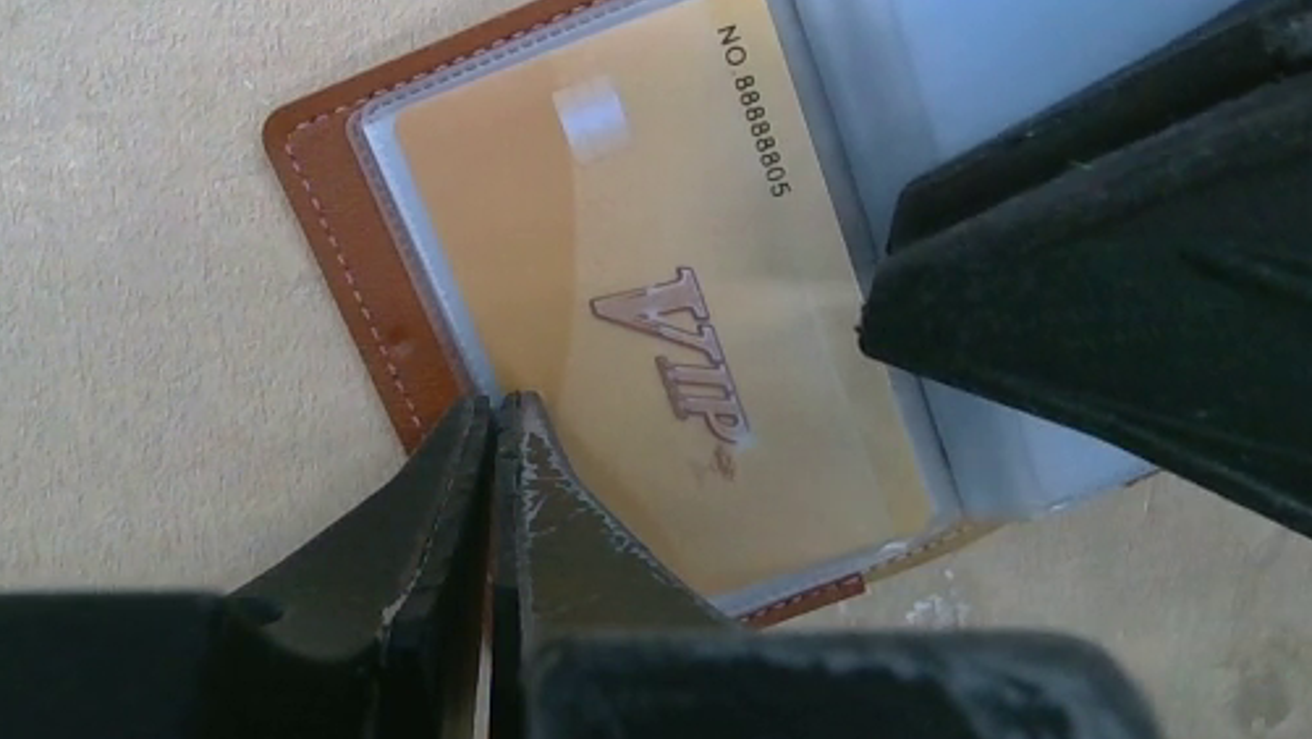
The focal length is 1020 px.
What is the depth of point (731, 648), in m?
0.032
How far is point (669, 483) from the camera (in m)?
0.156
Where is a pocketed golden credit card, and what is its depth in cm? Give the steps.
Position in the image: (621, 187)
Opposite edges: (572, 43), (749, 583)
Apparent size = sqrt((749 - 572)^2 + (583 - 43)^2) = 568 px
True size ≈ 8.9 cm
Distance from the camera = focal length * true size / apparent size = 1020 * 8.9 / 568 = 16.0 cm
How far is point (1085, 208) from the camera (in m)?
0.107
